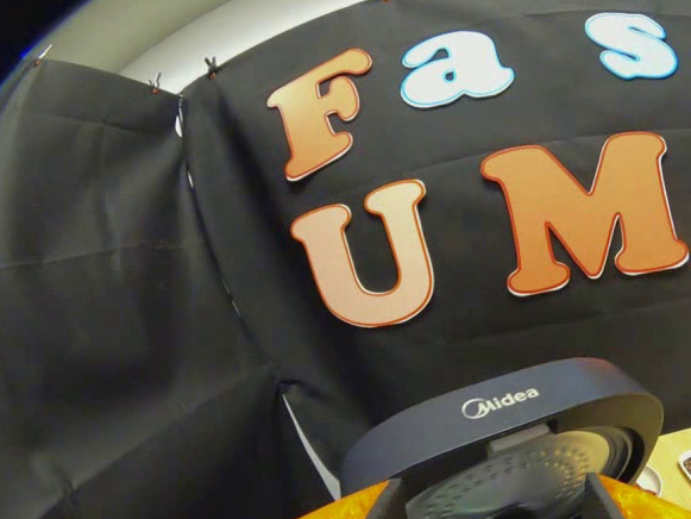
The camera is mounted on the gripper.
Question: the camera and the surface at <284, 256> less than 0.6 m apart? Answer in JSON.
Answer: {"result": false}

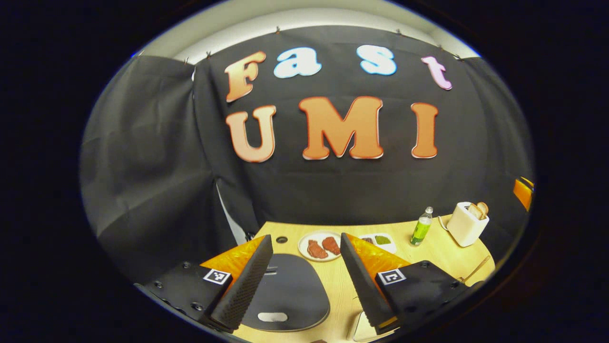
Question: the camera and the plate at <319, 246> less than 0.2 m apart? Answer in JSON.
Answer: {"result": false}

